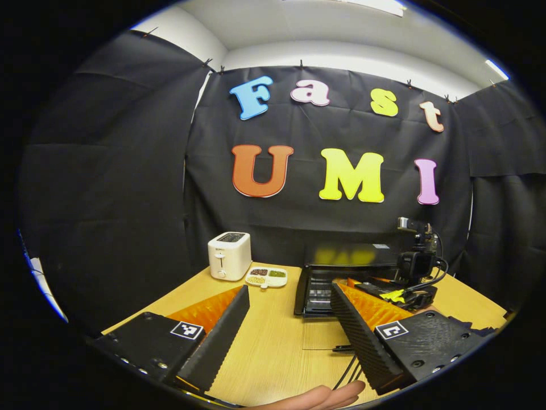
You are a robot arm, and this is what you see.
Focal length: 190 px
Q1. Which lies at a shorter distance from the camera: the spot at (351, 105) or the spot at (255, 280)?
[A] the spot at (351, 105)
[B] the spot at (255, 280)
A1. B

Q2. From where the camera stands, is the spot at (393, 188) or the spot at (261, 325) closer?
[A] the spot at (261, 325)
[B] the spot at (393, 188)
A2. A

Q3. Which one is deeper in the image, the spot at (162, 171) or the spot at (280, 128)?
[A] the spot at (162, 171)
[B] the spot at (280, 128)
A3. B

Q4. What's the spatial distance between the spot at (351, 105) and the spot at (255, 280)?
[A] 40.9 inches
[B] 73.8 inches
A4. A

Q5. Give me the depth of the spot at (310, 135).
[A] 67.4 inches
[B] 15.4 inches
[C] 140.9 inches
[D] 32.3 inches
A5. D

Q6. What distance is there between the spot at (280, 128) and the spot at (162, 171)?
[A] 138.0 inches
[B] 76.7 inches
[C] 23.7 inches
[D] 42.6 inches
A6. C

Q7. How far is the spot at (393, 188) away from the spot at (310, 135)?
[A] 20.0 inches
[B] 4.4 inches
[C] 9.4 inches
[D] 42.6 inches
A7. A

